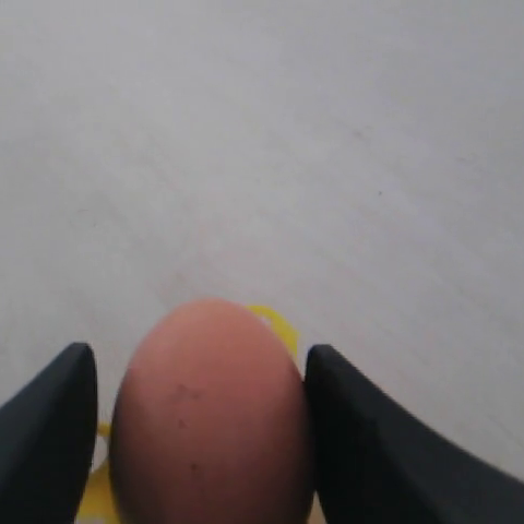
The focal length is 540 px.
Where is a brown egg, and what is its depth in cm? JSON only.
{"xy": [211, 439], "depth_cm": 9.5}
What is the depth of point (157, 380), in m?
0.10
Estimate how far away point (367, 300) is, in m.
0.18
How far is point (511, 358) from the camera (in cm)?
16.3
